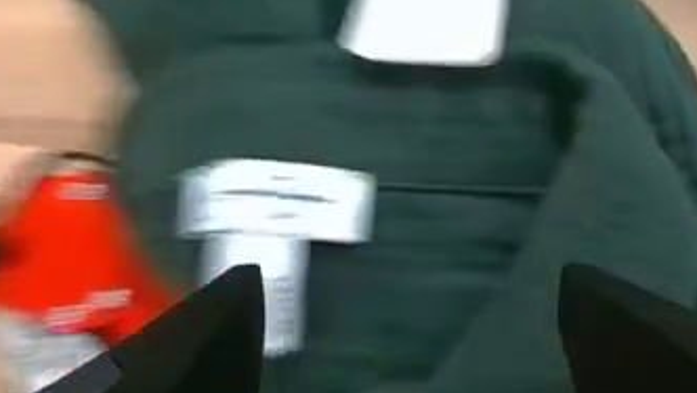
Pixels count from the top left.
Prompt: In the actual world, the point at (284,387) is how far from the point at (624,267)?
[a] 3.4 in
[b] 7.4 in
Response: a

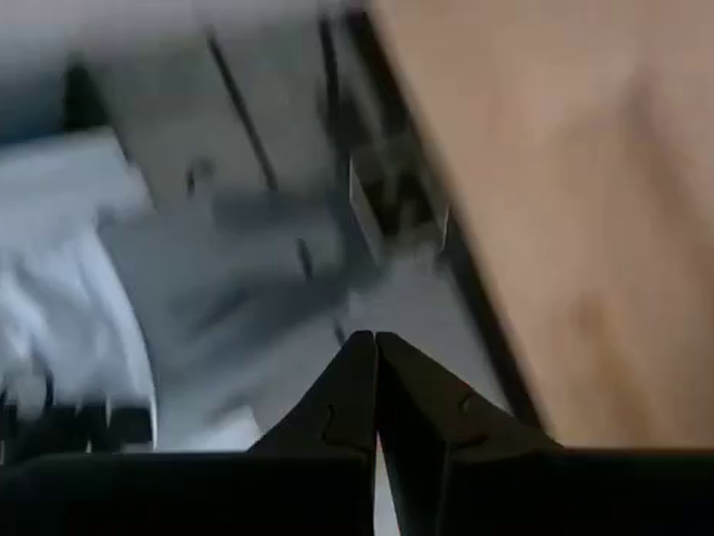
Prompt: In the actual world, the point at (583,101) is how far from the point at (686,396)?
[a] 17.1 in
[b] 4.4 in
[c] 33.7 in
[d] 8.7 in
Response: b

